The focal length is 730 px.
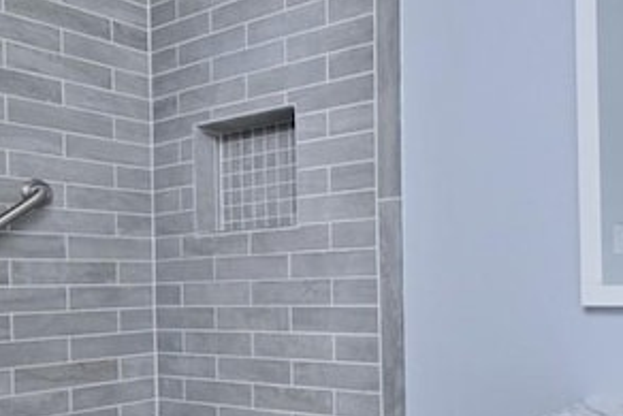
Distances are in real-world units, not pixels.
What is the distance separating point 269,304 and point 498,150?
851 mm

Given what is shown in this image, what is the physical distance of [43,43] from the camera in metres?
2.46

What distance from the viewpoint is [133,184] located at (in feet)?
8.64

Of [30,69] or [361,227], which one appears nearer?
[361,227]

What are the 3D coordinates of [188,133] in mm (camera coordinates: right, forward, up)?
(-384, 2559, 234)

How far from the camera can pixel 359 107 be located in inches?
81.0

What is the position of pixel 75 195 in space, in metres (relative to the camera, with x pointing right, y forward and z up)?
(-0.72, 2.47, 0.03)

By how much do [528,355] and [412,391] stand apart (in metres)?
0.36

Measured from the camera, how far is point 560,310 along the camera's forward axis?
163 cm

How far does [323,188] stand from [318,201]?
4 centimetres

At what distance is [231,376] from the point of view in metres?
2.32

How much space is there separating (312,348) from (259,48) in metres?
0.92

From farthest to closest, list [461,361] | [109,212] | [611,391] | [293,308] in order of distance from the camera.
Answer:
[109,212], [293,308], [461,361], [611,391]

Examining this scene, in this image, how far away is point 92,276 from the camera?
2474 millimetres

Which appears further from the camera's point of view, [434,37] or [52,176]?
[52,176]

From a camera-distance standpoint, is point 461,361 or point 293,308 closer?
point 461,361

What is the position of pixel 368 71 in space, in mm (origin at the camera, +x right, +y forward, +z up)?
(163, 2050, 365)

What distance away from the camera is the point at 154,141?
8.82 feet

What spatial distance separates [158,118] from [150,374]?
0.87m

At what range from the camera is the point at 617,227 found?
1561 millimetres

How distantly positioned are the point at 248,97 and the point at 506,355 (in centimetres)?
115

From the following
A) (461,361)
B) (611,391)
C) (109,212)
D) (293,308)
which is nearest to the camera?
(611,391)

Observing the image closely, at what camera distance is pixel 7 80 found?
2365mm
